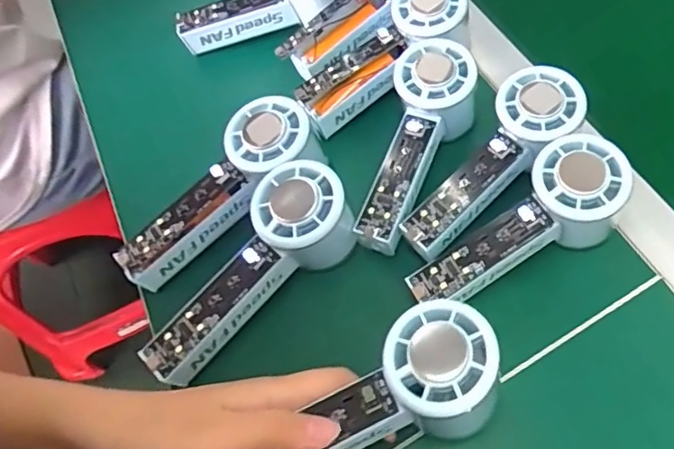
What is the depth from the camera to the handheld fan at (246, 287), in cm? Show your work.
Edges: (139, 353), (343, 189)
Physical size parallel to the image plane ≈ 16.5 cm
Size in pixels = √((343 - 139)² + (353 - 189)²) = 262 px
Focal length ≈ 570 px
Distance from the camera = focal length × physical size / size in pixels = 570 × 16.5 / 262 = 35.9 cm
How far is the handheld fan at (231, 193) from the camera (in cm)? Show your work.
Edges: (117, 261), (309, 116)
Physical size parallel to the image plane ≈ 16.0 cm
Size in pixels = √((309 - 117)² + (261 - 116)²) = 241 px
Distance from the camera = focal length × physical size / size in pixels = 570 × 16.0 / 241 = 37.8 cm
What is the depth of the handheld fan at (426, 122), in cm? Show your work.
Edges: (447, 40), (393, 255)
Physical size parallel to the image plane ≈ 15.7 cm
Size in pixels = √((447 - 393)² + (255 - 40)²) = 222 px
Distance from the camera = focal length × physical size / size in pixels = 570 × 15.7 / 222 = 40.3 cm
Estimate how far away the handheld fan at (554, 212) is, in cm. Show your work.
Edges: (417, 302), (596, 135)
Physical size parallel to the image plane ≈ 15.6 cm
Size in pixels = √((596 - 417)² + (302 - 135)²) = 245 px
Distance from the camera = focal length × physical size / size in pixels = 570 × 15.6 / 245 = 36.3 cm
